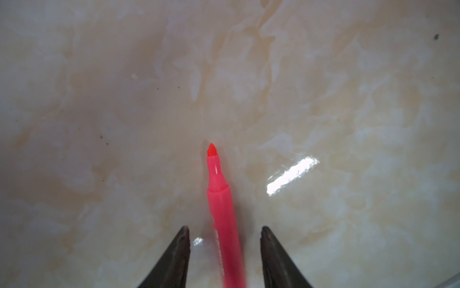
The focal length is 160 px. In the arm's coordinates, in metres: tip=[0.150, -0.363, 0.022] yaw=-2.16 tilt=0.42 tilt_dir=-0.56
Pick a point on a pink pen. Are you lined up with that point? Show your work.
Pink pen: at (219, 193)
Going straight down, the gripper lands at: (225, 222)
Gap right in the picture: about -0.003 m
Gap up in the picture: about 0.022 m
Picture right, in the arm's axes = (cos(yaw), sin(yaw)) = (cos(-2.16), sin(-2.16)) = (-0.556, -0.831)
Picture up, in the arm's axes = (-sin(yaw), cos(yaw)) = (0.831, -0.556)
Move = gap right * picture right + gap up * picture up = -0.003 * (-0.556, -0.831) + 0.022 * (0.831, -0.556) = (0.020, -0.010) m
New position = tip + move = (0.150, -0.363) + (0.020, -0.010) = (0.170, -0.373) m
Distance to move = sqrt(0.020^2 + (-0.010)^2) = 0.022 m
Lined up (within 0.02 m)? 0.022 >= 0.02, so no
